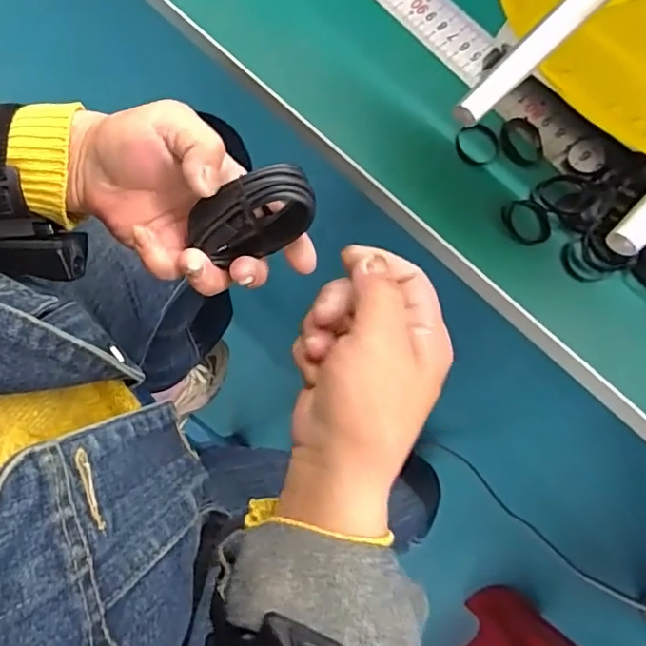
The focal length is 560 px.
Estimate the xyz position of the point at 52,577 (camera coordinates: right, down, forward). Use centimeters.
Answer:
(-8.3, 7.6, 16.5)

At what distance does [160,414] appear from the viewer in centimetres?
28.4

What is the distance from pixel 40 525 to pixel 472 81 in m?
0.349

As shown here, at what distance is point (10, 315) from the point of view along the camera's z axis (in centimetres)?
18.6

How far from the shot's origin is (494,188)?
0.360m

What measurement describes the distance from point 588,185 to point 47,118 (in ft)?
1.023

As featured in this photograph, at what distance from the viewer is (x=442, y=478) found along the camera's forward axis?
1100 mm

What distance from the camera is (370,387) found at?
0.808 ft

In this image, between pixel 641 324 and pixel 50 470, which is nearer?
pixel 50 470

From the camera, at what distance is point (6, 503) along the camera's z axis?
6.14 inches

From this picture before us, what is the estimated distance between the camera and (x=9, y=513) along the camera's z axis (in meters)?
0.156

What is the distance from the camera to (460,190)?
0.361 metres

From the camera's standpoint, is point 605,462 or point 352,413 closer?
point 352,413

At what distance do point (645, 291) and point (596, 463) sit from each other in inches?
28.47

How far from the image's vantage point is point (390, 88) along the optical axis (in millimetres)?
353

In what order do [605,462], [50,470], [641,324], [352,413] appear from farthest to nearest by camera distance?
[605,462]
[641,324]
[352,413]
[50,470]

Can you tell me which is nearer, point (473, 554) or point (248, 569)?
point (248, 569)

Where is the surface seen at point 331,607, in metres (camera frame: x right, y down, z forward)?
(-0.001, 0.111, 0.243)

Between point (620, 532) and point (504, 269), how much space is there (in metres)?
0.832

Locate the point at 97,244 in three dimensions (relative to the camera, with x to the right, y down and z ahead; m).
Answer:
(-0.194, -0.069, 0.444)

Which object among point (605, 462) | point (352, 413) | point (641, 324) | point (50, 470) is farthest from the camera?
point (605, 462)

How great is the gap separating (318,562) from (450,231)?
0.683 feet

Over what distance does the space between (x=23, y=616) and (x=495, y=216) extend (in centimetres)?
31.4
